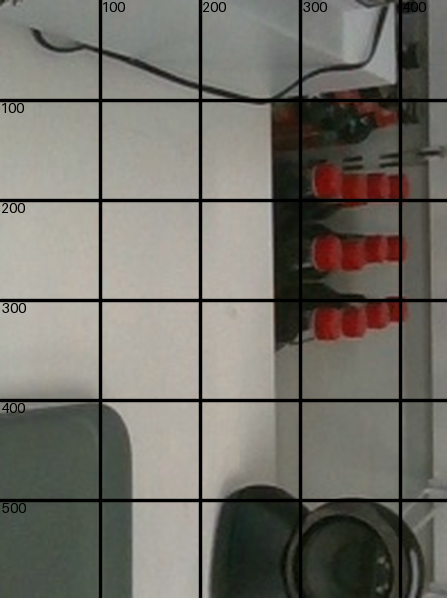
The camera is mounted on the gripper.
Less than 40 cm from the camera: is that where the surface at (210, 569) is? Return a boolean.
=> false
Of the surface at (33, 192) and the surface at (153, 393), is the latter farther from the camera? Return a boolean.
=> true
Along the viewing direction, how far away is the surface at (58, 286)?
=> 47.9 cm.
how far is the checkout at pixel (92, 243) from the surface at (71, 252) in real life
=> Around 1.9 cm, point to point.
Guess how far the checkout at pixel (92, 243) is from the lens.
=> Its depth is about 50.4 cm.
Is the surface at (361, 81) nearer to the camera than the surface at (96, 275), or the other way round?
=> It looks like the surface at (96, 275) is nearer.
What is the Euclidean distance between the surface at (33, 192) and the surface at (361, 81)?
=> About 24.1 cm.
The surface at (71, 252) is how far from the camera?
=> Roughly 48.9 cm from the viewpoint.
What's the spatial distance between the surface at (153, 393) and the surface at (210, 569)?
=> Around 13.8 cm, point to point.
